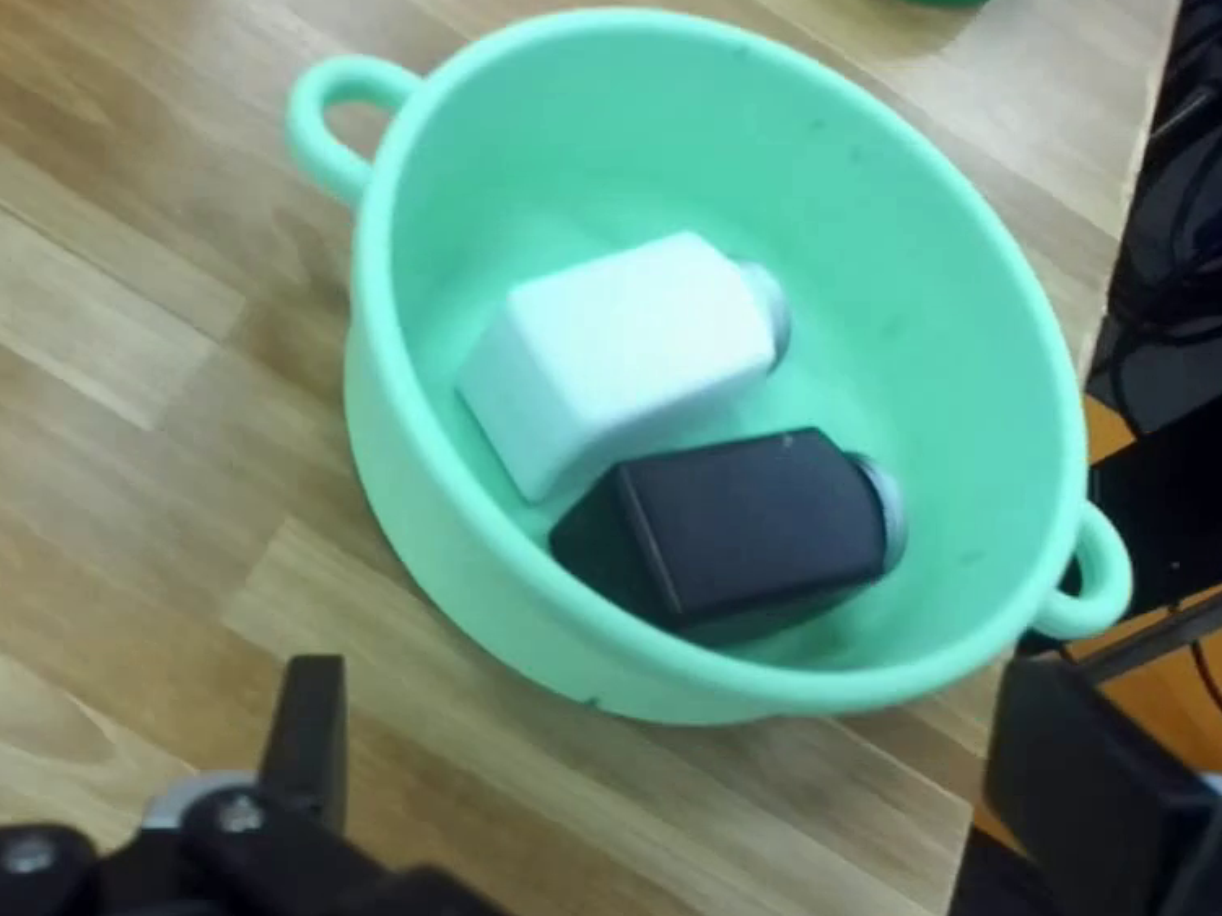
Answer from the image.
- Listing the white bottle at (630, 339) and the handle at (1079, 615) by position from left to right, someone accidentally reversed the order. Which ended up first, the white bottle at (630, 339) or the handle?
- The handle
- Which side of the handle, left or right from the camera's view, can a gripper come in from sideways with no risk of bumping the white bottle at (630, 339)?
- Right
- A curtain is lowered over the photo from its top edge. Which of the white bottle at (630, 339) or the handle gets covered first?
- The white bottle
